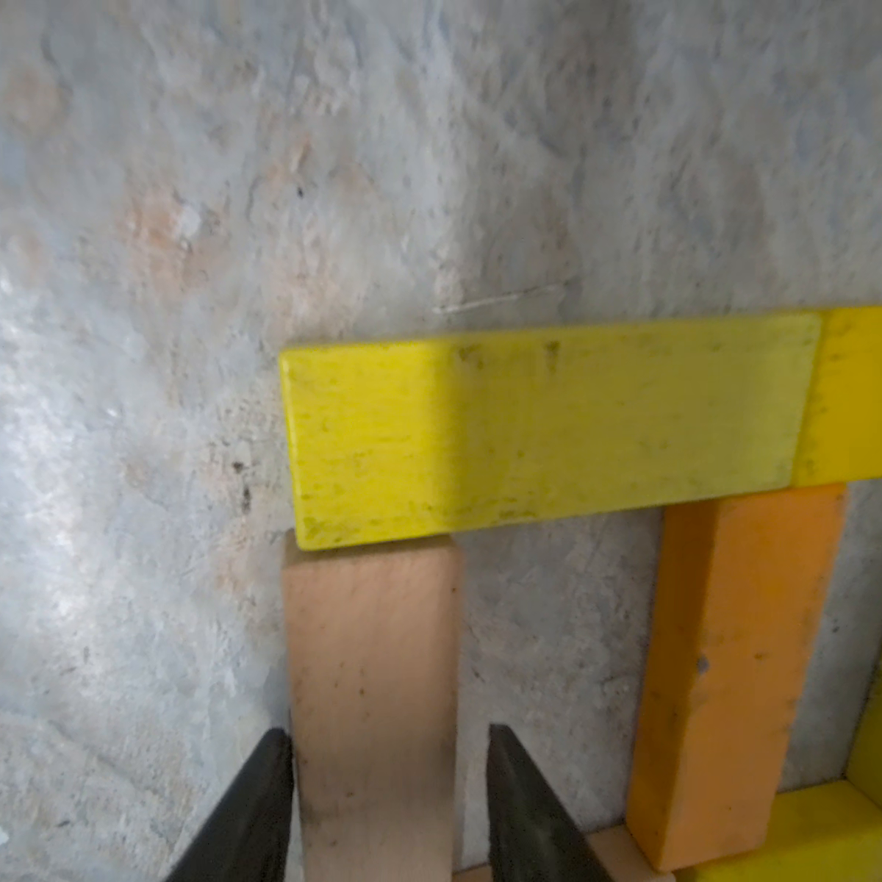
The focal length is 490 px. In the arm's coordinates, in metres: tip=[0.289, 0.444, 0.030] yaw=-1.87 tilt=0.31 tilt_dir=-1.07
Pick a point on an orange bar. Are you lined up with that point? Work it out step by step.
Orange bar: pixel (736, 672)
Where the gripper would land: (383, 749)
Gap right in the image ≈ 0.075 m
Gap up in the image ≈ 0.008 m
Image right, in the arm's axes = (cos(yaw), sin(yaw)) = (cos(-1.87), sin(-1.87)) = (-0.295, -0.956)
Image up, in the arm's axes = (-sin(yaw), cos(yaw)) = (0.956, -0.295)
Move = gap right · image right + gap up · image up = 0.075 · (-0.295, -0.956) + 0.008 · (0.956, -0.295) = (-0.014, -0.074) m
Target = tip + move = (0.289, 0.444) + (-0.014, -0.074) = (0.275, 0.370) m
Length of the move = √((-0.014)² + (-0.074)²) = 0.075 m
Lined up (within 0.02 m)? 0.075 ≥ 0.02, so no
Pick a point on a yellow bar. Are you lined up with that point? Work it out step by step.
Yellow bar: pixel (536, 427)
Where the gripper would land: (383, 749)
Gap right in the image ≈ 0.024 m
Gap up in the image ≈ 0.059 m
Image right, in the arm's axes = (cos(yaw), sin(yaw)) = (cos(-1.87), sin(-1.87)) = (-0.295, -0.956)
Image up, in the arm's axes = (-sin(yaw), cos(yaw)) = (0.956, -0.295)
Move = gap right · image right + gap up · image up = 0.024 · (-0.295, -0.956) + 0.059 · (0.956, -0.295) = (0.049, -0.040) m
Target = tip + move = (0.289, 0.444) + (0.049, -0.040) = (0.338, 0.404) m
Length of the move = √(0.049² + (-0.040)²) = 0.063 m
Lined up (within 0.02 m)? 0.063 ≥ 0.02, so no
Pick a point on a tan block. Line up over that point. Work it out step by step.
Tan block: pixel (372, 648)
Where the gripper would land: (383, 749)
Gap right in the image ≈ -0.004 m
Gap up in the image ≈ 0.027 m
Image right, in the arm's axes = (cos(yaw), sin(yaw)) = (cos(-1.87), sin(-1.87)) = (-0.295, -0.956)
Image up, in the arm's axes = (-sin(yaw), cos(yaw)) = (0.956, -0.295)
Move = gap right · image right + gap up · image up = -0.004 · (-0.295, -0.956) + 0.027 · (0.956, -0.295) = (0.027, -0.004) m
Target = tip + move = (0.289, 0.444) + (0.027, -0.004) = (0.316, 0.440) m
Length of the move = √(0.027² + (-0.004)²) = 0.027 m
Lined up to begin with (within 0.02 m)? 0.027 ≥ 0.02, so no
